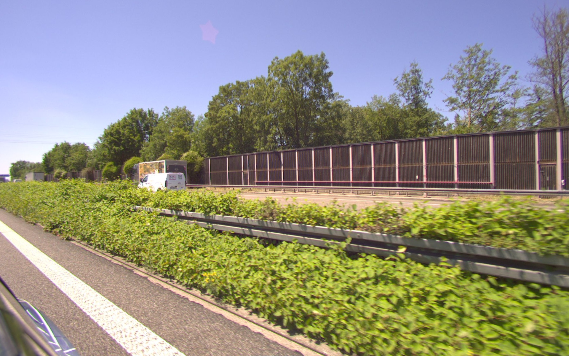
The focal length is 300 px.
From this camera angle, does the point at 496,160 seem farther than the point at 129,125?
No

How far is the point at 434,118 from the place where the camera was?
1000 inches

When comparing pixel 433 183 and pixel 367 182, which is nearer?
pixel 433 183

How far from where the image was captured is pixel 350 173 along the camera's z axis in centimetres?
2564

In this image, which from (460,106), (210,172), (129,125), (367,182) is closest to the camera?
(367,182)

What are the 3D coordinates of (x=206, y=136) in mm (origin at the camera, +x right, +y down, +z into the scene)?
(-10906, -5783, 43817)

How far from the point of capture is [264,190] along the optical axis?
1233 inches

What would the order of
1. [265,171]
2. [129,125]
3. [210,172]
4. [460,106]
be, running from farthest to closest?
[129,125]
[210,172]
[265,171]
[460,106]

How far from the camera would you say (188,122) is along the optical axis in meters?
50.4

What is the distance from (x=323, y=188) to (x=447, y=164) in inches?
383

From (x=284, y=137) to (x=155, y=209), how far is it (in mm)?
32205

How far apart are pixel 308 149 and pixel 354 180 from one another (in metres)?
5.60

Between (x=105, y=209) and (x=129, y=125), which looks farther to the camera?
(x=129, y=125)

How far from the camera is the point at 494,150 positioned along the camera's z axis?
1899 cm

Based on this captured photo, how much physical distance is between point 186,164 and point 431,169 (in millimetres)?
22859

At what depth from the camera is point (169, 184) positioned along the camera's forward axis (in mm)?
22359

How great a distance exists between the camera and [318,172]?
2794cm

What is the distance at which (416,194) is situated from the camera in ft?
72.6

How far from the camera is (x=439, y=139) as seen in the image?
20.9 meters

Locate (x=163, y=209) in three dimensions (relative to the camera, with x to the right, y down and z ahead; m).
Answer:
(-2.95, 0.79, 7.47)

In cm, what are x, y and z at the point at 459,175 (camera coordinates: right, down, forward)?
(1227, -7, 2022)

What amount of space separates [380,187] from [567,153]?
1117 centimetres

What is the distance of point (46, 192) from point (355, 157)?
2138 centimetres
